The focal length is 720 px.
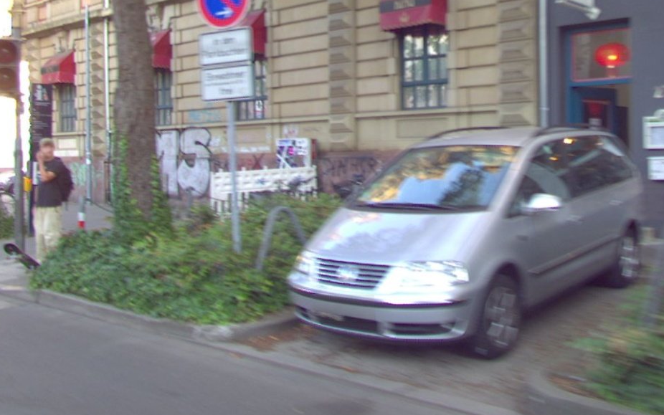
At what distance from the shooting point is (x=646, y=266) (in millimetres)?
7802

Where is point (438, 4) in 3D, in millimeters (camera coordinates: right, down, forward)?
(1805, -3323, 11751)

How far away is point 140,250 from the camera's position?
313 inches

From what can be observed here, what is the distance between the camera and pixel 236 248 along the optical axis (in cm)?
801

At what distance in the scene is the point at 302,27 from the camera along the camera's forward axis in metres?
14.3

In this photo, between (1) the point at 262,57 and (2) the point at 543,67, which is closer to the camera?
(2) the point at 543,67

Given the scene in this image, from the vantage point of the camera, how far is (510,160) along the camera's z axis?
6.08 metres

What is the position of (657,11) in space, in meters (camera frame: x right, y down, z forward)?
(4.59, -2.67, 9.58)

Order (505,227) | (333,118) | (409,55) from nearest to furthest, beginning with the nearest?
(505,227), (409,55), (333,118)

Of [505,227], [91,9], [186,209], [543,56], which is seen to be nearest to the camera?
[505,227]

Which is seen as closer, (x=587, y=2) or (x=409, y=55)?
(x=587, y=2)

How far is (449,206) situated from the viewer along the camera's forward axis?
5568 millimetres

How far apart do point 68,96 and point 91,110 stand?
1.94 metres

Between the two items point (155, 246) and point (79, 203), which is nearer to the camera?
point (155, 246)

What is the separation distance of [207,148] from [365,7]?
548 centimetres

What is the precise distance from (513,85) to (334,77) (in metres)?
4.00

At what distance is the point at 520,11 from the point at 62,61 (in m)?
14.6

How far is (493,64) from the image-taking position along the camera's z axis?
11.4m

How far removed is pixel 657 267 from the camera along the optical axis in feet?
25.7

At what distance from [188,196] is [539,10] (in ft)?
19.7

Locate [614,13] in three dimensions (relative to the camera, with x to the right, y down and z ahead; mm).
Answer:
(4150, -2760, 10015)

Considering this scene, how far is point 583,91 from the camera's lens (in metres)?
11.0

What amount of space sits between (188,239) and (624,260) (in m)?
4.93
